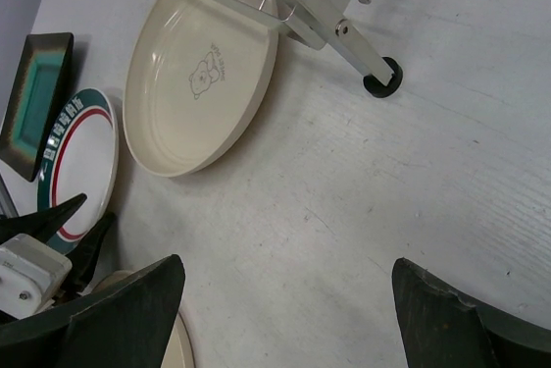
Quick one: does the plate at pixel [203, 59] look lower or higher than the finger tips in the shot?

higher

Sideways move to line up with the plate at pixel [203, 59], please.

left by 3 inches

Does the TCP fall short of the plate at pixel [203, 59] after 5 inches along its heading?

yes

